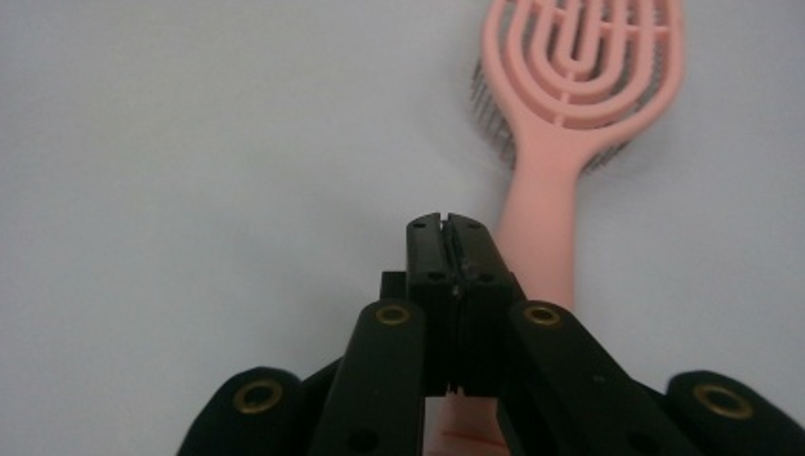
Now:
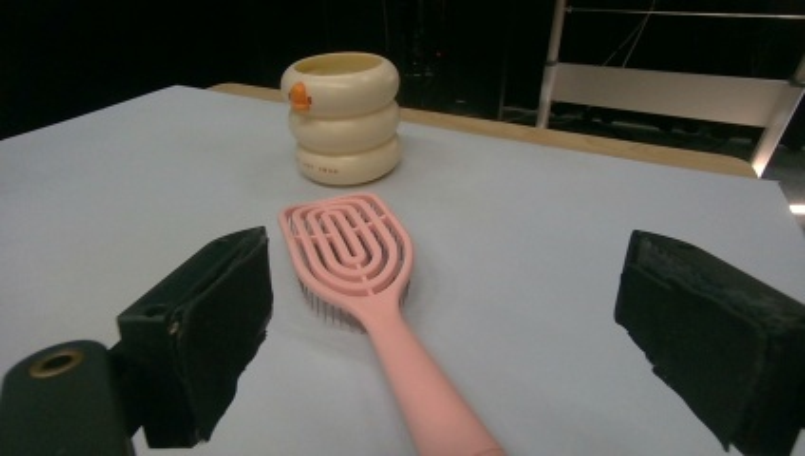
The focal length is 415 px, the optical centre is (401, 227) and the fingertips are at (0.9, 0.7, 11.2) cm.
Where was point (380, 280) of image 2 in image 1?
[587, 114]
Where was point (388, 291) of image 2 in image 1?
[585, 137]
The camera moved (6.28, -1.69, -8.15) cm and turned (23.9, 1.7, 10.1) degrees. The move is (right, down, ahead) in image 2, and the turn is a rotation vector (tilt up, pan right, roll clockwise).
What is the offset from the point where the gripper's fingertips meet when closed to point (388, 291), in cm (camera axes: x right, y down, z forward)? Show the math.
In image 1: (585, 137)
Lens distortion: small
Corrected for the turn = (585, 137) rotated by (-23.9, -1.7, -10.1) degrees = (564, 283)
Parallax in x = 564 - 388 = 176 px
Pixels from centre = 564 - 401 = 163 px
Depth = (focal length * move right - pixels from centre * move ahead) / parallax = (415 * 6.28 - 163 * (-8.15)) / 176 = (2606.2 - (-1328.45)) / 176 = 3934.65 / 176 = 22.4 cm
Right of the camera = (x - centre x) * depth / focal length = (388 - 401) * 22.4 / 415 = -0.7 cm
Down from the camera = (y - centre y) * depth / focal length = (291 - 227) * 22.4 / 415 = 3.5 cm
From the fingertips = (right, down, depth) - fingertips = (-0.7, 3.5, 22.4) - (0.9, 0.7, 11.2) = (-1.6, 2.8, 11.2) cm
Between the fingers? no
